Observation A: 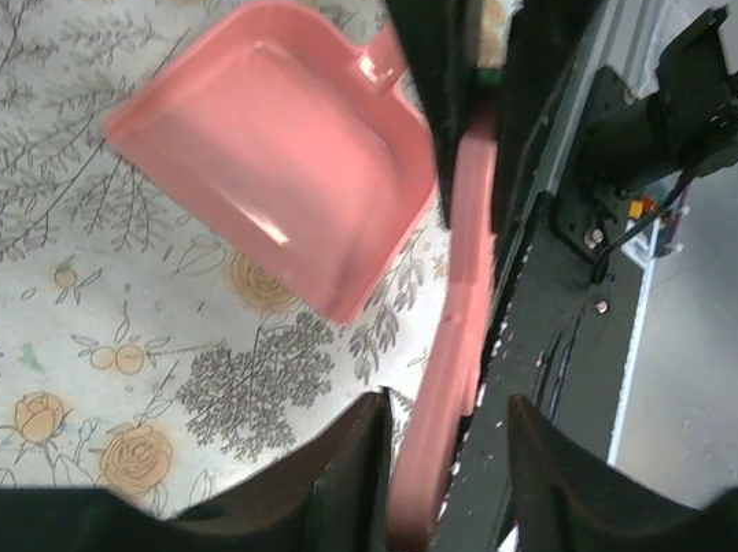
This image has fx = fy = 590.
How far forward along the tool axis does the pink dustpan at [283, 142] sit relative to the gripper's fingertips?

20.1 cm.

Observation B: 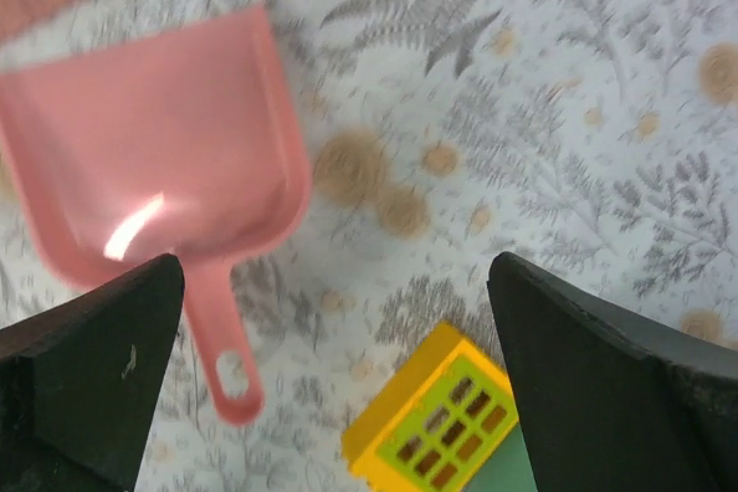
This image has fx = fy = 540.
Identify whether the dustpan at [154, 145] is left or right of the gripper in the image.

Left.

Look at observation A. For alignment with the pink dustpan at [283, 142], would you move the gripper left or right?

Left.

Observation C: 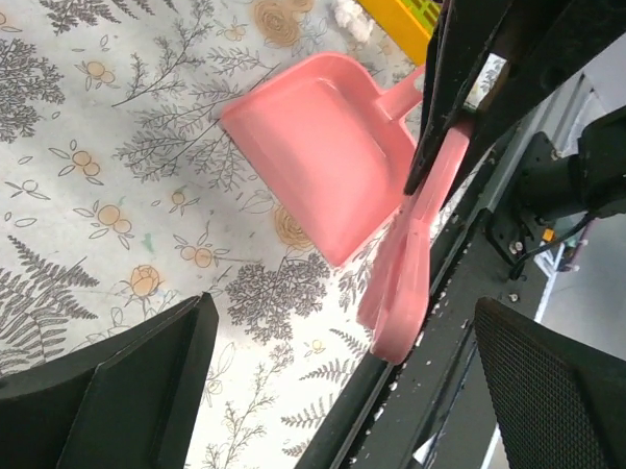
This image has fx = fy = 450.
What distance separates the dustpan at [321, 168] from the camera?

36.3 cm.

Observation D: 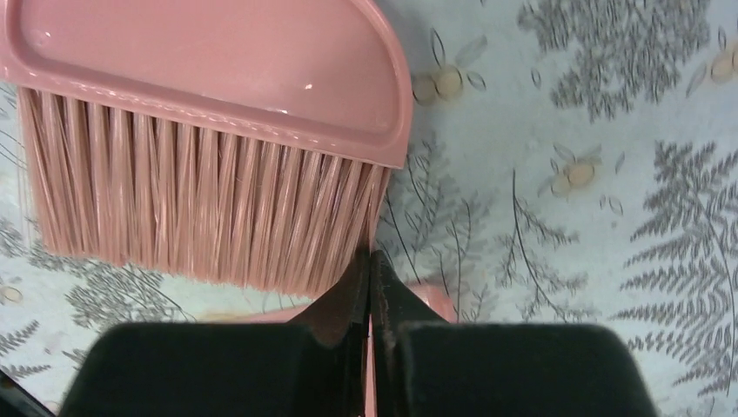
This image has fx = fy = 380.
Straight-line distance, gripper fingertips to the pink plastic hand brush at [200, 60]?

9.0 cm.

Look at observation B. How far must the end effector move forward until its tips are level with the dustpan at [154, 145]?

12.6 cm.

